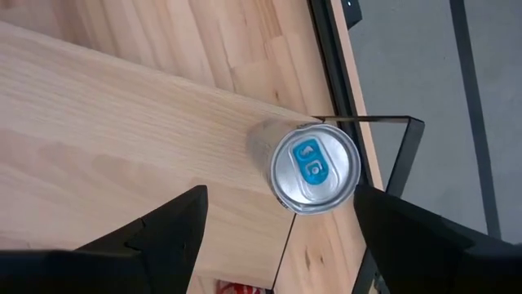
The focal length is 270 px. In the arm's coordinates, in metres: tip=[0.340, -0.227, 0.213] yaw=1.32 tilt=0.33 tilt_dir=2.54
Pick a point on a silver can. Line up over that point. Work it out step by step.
Silver can: pixel (314, 167)
Spot straight below the gripper: (269, 178)
Gap right in the image ≈ 0.025 m
Gap up in the image ≈ 0.006 m
Image right, in the arm's axes = (cos(yaw), sin(yaw)) = (cos(1.32), sin(1.32)) = (0.248, 0.969)
Image up, in the arm's axes = (-sin(yaw), cos(yaw)) = (-0.969, 0.248)
Move = gap right * image right + gap up * image up = 0.025 * (0.248, 0.969) + 0.006 * (-0.969, 0.248) = (0.000, 0.026) m
New position = tip + move = (0.340, -0.227) + (0.000, 0.026) = (0.340, -0.201) m
Length of the move = sqrt(0.000^2 + 0.026^2) = 0.026 m
Lined up already (within 0.02 m)? 0.026 >= 0.02, so no
